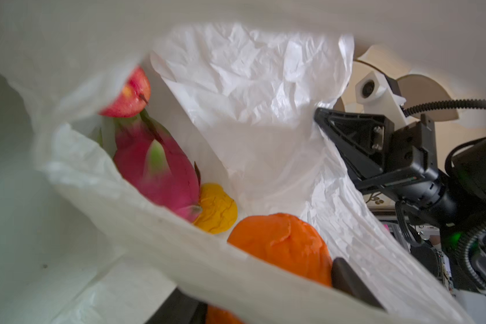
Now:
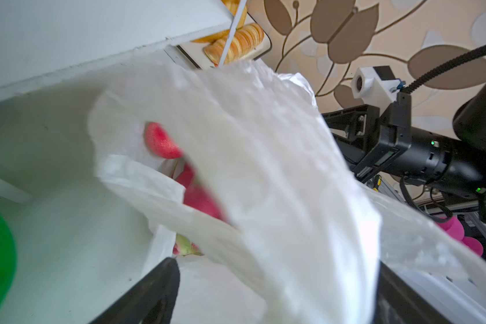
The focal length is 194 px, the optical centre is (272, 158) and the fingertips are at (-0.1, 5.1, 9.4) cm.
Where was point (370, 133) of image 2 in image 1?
[387, 149]
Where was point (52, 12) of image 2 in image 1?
out of view
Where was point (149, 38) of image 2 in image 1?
out of view
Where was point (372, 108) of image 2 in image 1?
[388, 121]
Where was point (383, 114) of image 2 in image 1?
[402, 132]
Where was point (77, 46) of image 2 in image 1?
out of view
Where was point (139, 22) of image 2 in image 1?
out of view
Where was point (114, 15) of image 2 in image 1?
out of view
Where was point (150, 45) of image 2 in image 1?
out of view
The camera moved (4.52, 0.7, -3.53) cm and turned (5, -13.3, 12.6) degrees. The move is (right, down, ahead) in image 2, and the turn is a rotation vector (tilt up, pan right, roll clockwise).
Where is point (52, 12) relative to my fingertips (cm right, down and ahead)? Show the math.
Match in image 1: out of view, so can't triangulate
Estimated depth ≈ 15.4 cm
Right of the camera ≈ -17.5 cm
Down from the camera ≈ -10.9 cm
From the fingertips = (right, down, depth) - fingertips = (-17.5, -10.9, 15.4) - (-0.1, 5.1, 9.4) = (-17.4, -16.0, 6.0) cm
Between the fingers? no
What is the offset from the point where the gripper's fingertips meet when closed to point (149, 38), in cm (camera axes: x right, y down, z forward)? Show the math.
Match in image 1: out of view, so can't triangulate
Estimated depth ≈ 18.9 cm
Right of the camera ≈ -12.0 cm
Down from the camera ≈ -11.0 cm
From the fingertips = (right, down, depth) - fingertips = (-12.0, -11.0, 18.9) - (-0.1, 5.1, 9.4) = (-11.9, -16.1, 9.5) cm
Between the fingers? no
